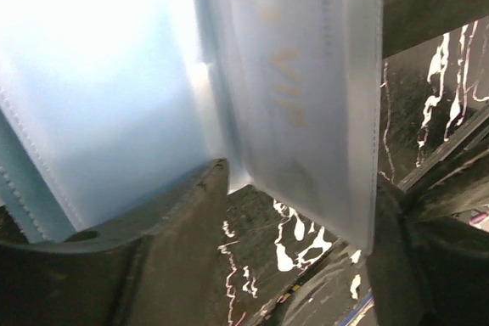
- Please find the distance between the card holder at (104, 60) and the gripper's fingertips. (Unit: centimetres) Tell me briefly.
- Around 7.8 centimetres, I'd say.
